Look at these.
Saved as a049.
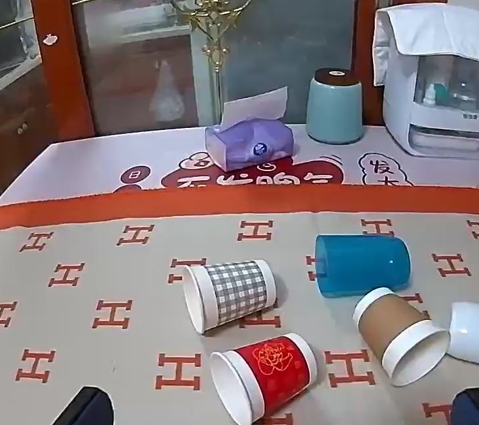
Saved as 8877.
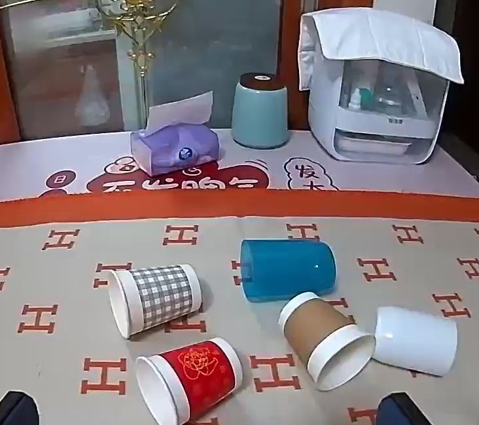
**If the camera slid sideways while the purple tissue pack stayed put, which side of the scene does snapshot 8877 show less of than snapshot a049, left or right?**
left

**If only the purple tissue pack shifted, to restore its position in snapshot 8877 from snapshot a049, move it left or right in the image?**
left

